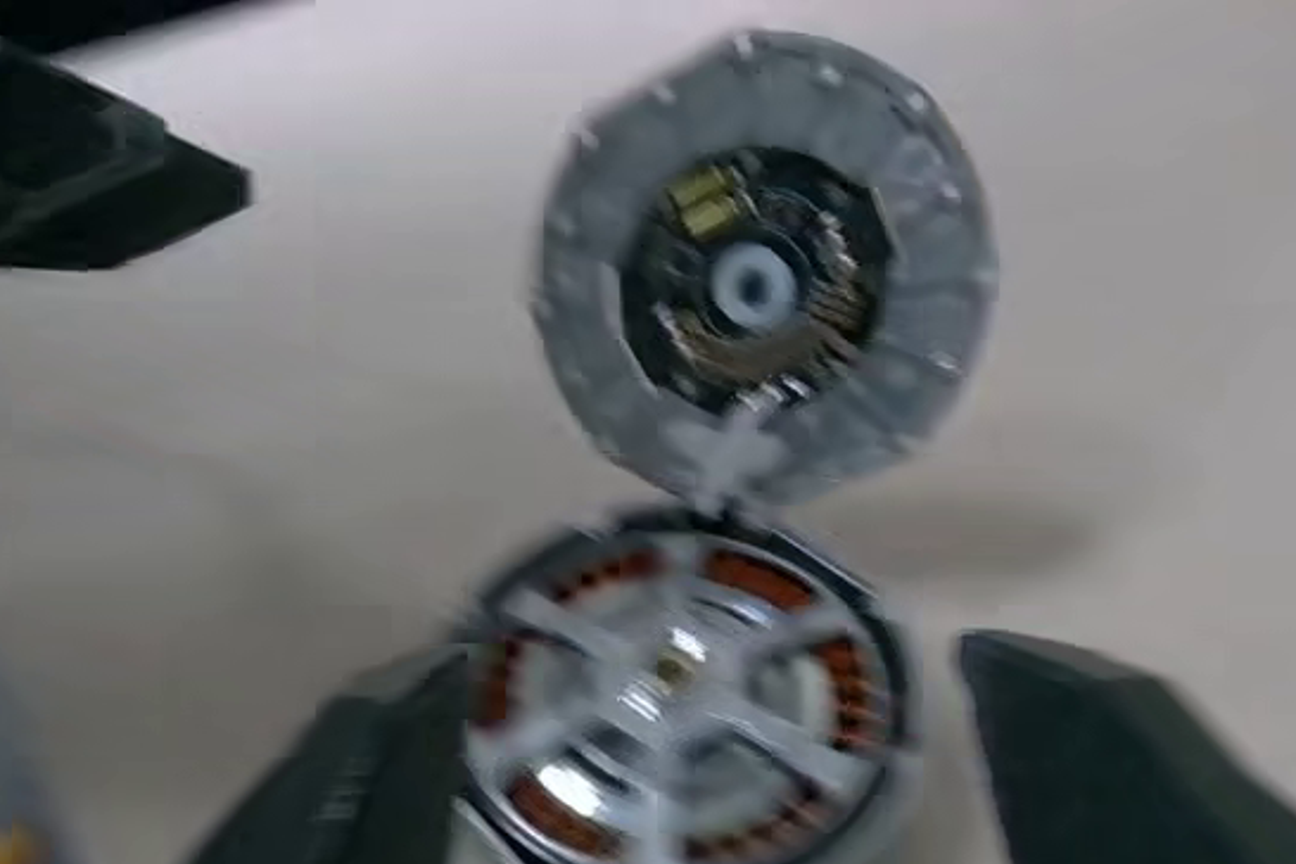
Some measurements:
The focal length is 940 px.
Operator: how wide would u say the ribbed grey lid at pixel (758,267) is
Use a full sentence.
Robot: The width across the ribbed grey lid at pixel (758,267) works out to 0.09 meters.
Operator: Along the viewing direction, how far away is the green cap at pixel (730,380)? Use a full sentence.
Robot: I don't see a green cap.
